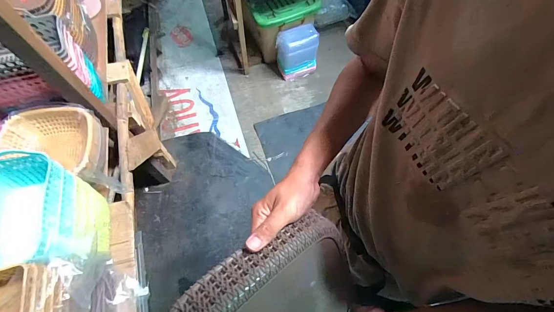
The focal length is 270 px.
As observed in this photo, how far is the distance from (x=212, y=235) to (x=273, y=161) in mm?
502

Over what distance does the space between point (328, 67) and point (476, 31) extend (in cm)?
165.0

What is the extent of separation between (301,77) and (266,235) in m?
1.549

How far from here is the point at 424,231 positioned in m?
0.342

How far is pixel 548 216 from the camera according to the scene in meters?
0.218

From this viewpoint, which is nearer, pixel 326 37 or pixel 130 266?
pixel 130 266

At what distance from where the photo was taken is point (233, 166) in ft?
4.907

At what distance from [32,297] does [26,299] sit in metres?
0.012

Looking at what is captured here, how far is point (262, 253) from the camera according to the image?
0.311 m

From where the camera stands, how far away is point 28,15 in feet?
2.415

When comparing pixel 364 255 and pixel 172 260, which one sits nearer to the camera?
pixel 364 255

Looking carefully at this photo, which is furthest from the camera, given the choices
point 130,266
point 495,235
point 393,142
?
point 130,266

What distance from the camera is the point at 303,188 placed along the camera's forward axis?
35.5cm

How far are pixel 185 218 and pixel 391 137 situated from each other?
127.9 centimetres

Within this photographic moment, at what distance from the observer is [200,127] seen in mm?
1597

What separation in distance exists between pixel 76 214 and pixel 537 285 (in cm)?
79.9

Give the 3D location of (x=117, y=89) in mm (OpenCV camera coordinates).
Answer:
(-592, -247, 1007)

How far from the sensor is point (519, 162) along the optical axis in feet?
0.728

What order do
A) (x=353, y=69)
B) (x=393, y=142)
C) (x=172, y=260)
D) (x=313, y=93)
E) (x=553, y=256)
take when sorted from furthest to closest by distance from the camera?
(x=313, y=93) > (x=172, y=260) > (x=353, y=69) > (x=393, y=142) > (x=553, y=256)

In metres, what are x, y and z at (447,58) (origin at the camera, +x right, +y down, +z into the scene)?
(0.150, -0.086, 0.239)

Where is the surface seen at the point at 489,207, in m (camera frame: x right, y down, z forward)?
(0.201, 0.049, 0.257)

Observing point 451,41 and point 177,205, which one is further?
point 177,205

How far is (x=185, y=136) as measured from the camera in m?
1.573
